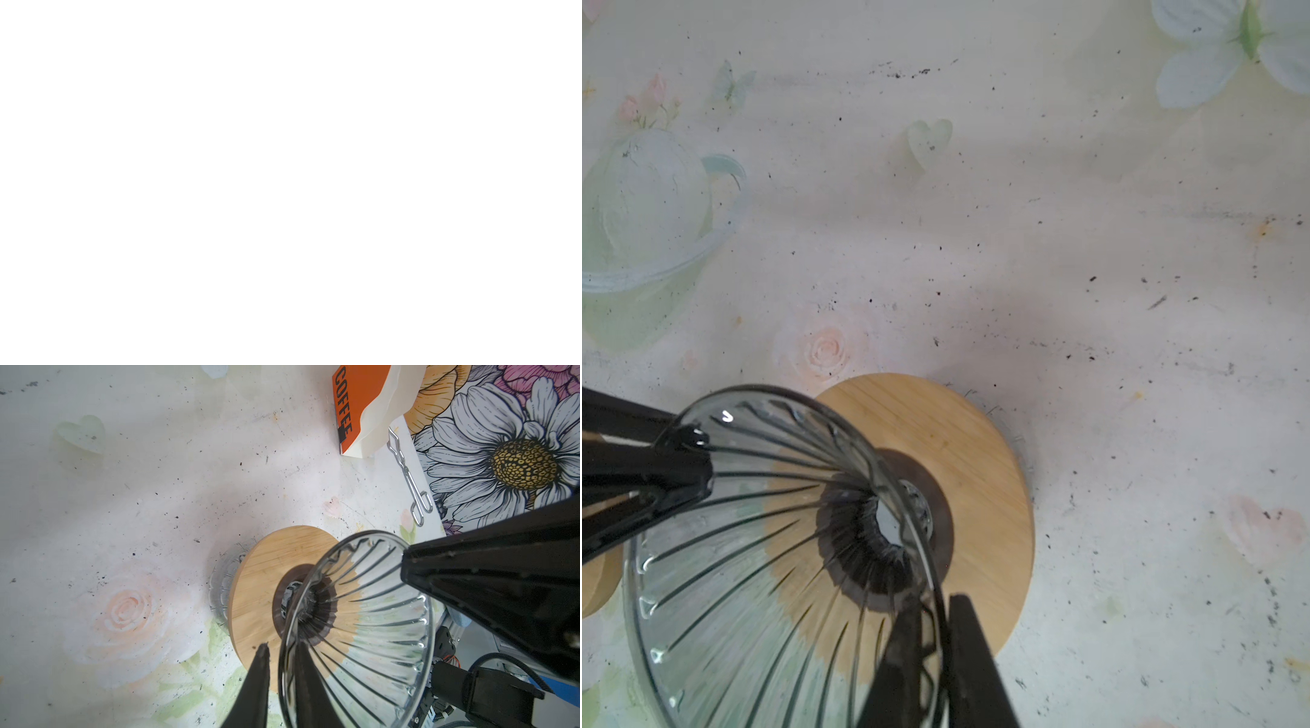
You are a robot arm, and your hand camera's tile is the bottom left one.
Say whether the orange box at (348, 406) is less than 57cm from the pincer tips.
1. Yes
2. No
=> 1
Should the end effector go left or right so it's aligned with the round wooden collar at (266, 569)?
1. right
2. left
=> 2
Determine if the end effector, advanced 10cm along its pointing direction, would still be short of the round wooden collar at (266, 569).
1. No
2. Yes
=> 1
